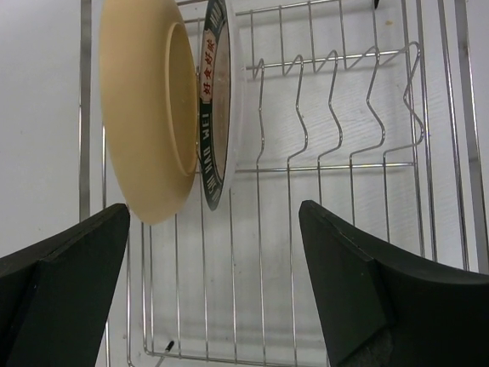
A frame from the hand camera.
Operator: Which direction should the gripper move sideways to give the yellow-orange plate at (143, 94) a wide berth?
Robot: Right
Operator: left or right: which way does the dish rack at (334, 167) go to reach the yellow-orange plate at (143, 94)?
Robot: Left
Operator: To reach the dish rack at (334, 167), which is stationary, would the yellow-orange plate at (143, 94) move closer to the camera or farther from the camera?
Robot: Farther
Operator: The direction from the dish rack at (334, 167) to the yellow-orange plate at (143, 94) in the image: down or up?
Robot: Up
